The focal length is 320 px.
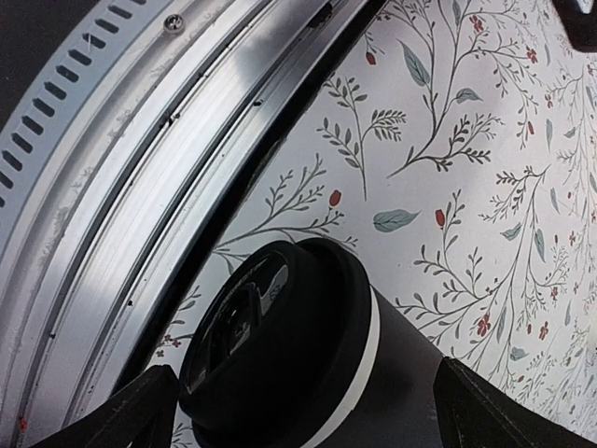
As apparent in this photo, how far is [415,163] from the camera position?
17.6cm

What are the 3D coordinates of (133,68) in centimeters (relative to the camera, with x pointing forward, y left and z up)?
(13.3, 8.4, 7.8)

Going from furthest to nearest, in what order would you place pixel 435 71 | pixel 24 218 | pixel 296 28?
1. pixel 435 71
2. pixel 296 28
3. pixel 24 218

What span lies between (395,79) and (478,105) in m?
0.071

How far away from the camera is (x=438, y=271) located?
18.1cm

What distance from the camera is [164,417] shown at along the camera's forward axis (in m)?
0.084

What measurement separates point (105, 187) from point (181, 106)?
0.054m

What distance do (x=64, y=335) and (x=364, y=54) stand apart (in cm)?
22.7

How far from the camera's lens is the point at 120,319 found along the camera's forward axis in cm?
13.5

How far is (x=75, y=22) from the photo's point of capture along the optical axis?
0.401 ft

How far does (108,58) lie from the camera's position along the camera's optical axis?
0.424 feet

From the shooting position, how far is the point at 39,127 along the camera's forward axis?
0.121 m

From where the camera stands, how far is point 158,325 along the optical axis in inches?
5.61

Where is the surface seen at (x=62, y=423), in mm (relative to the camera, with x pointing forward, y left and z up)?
(123, 139, -117)

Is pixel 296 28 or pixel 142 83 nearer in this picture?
pixel 142 83

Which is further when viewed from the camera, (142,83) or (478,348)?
(478,348)

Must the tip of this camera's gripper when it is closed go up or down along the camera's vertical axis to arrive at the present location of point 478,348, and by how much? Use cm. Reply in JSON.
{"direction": "down", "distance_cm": 4.0}

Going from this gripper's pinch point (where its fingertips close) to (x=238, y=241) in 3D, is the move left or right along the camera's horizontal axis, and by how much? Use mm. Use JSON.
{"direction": "left", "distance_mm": 31}

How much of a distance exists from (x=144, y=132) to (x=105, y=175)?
0.092 ft

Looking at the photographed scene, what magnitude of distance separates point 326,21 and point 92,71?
5.22 inches

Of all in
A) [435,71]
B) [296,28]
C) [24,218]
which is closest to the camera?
[24,218]

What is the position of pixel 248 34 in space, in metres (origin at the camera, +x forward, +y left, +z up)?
(0.149, 0.028, 0.101)

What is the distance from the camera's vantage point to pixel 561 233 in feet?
0.726

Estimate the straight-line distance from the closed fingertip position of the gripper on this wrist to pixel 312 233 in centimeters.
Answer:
8.1

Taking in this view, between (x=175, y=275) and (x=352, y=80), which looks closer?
(x=175, y=275)

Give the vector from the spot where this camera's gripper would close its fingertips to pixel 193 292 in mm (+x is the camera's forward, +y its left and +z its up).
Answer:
(52, 53, 18)

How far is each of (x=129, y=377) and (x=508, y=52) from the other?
1.169 feet
